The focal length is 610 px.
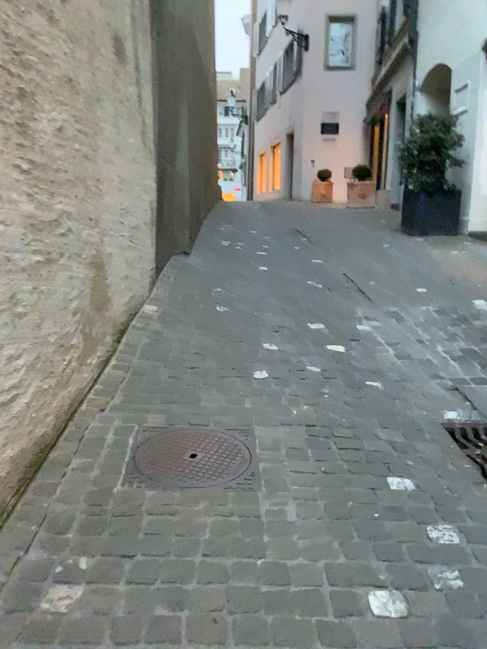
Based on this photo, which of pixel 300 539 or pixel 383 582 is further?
pixel 300 539

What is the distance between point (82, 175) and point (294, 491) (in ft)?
5.22

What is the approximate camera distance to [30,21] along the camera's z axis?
2018 millimetres

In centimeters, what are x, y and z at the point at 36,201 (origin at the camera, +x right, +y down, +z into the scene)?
(-71, -42, 207)

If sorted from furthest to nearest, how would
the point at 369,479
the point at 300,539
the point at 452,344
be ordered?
1. the point at 452,344
2. the point at 369,479
3. the point at 300,539

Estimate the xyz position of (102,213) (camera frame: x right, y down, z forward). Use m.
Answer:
(-0.71, -0.56, 3.06)

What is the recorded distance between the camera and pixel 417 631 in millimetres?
1612

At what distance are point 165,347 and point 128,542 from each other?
5.84 feet

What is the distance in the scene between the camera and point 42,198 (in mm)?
2123

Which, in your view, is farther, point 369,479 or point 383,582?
point 369,479

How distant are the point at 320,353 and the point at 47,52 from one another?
2199 mm

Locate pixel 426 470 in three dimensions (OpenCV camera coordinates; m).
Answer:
(0.72, 0.58, 2.40)

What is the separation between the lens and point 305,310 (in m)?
4.49

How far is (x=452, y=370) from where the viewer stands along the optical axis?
345 centimetres

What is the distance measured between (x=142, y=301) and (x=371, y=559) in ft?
9.50

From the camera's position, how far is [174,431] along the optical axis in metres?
2.65

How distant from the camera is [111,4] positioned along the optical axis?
3.31m

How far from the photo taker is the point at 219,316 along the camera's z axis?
13.9 ft

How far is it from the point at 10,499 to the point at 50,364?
1.69ft

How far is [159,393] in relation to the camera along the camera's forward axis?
299 centimetres

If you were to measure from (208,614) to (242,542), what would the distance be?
1.06ft

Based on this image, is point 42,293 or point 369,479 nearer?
point 42,293

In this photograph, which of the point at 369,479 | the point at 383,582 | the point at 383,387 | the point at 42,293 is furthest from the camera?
the point at 383,387
